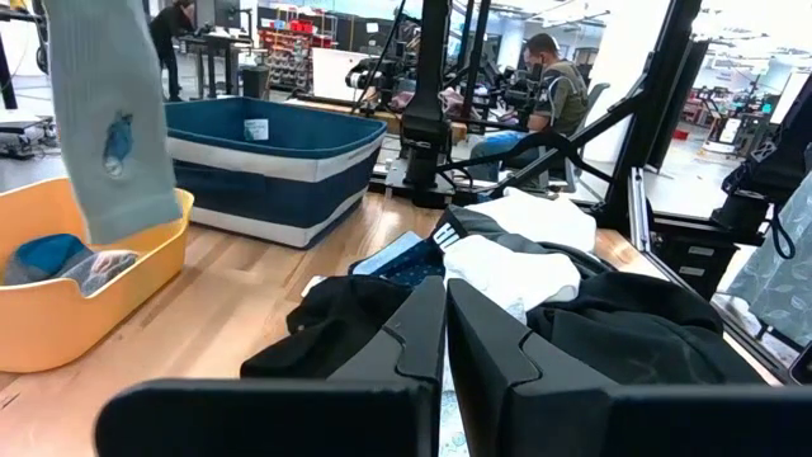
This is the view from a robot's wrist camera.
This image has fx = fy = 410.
For a straight-on approach to the black cloth located at (348, 306), shift the end effector 60 millimeters left and 116 millimeters down.
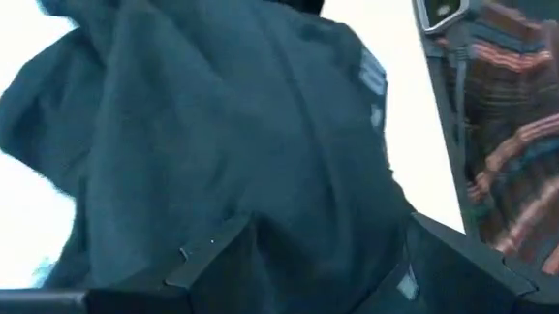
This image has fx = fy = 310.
For a straight-on approach to the black cloth located at (188, 112), shift the end effector 56 millimeters left and 37 millimeters up.
